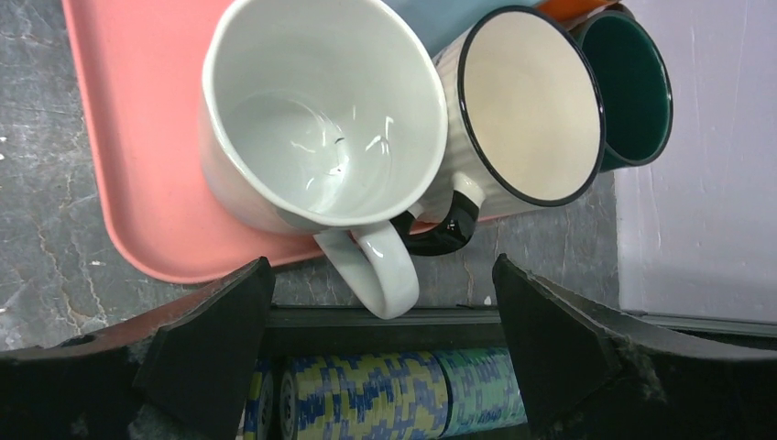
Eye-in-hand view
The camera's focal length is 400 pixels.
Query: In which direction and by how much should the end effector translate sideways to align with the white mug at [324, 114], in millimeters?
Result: Approximately 33 mm left.
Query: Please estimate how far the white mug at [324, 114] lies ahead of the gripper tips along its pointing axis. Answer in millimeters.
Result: About 102 mm, forward only.
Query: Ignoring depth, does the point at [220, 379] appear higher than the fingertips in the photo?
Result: No.
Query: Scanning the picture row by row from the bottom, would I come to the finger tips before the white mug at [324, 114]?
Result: Yes.
